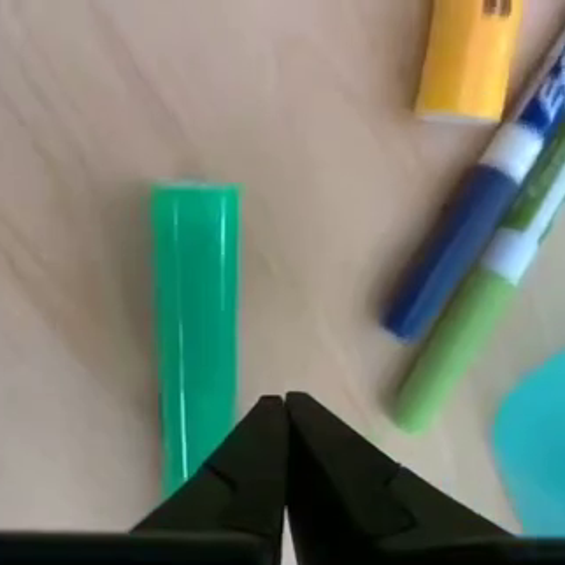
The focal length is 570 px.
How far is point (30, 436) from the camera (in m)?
0.126
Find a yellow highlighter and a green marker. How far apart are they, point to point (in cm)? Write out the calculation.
Yellow highlighter: pixel (476, 25), depth ≈ 11.5 cm
Green marker: pixel (195, 207), depth ≈ 11.4 cm
Offset across the image ≈ 6.8 cm
Depth offset = 11.5 - 11.4 = 0.1 cm
Distance = sqrt(offset across the image^2 + depth offset^2) = sqrt(6.8^2 + 0.1^2) = 6.8 cm
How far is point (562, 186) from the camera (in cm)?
13.9
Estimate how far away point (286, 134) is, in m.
0.124
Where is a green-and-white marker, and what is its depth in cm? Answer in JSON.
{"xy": [464, 330], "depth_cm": 14.6}
